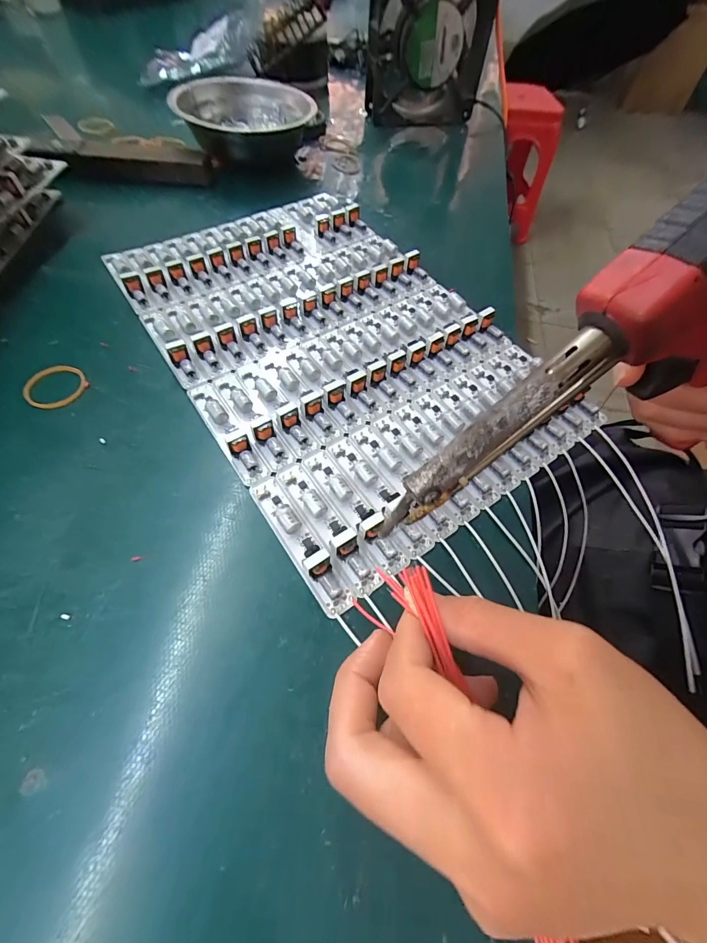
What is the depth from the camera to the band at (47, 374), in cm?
21.8
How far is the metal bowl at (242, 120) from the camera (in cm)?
37.6
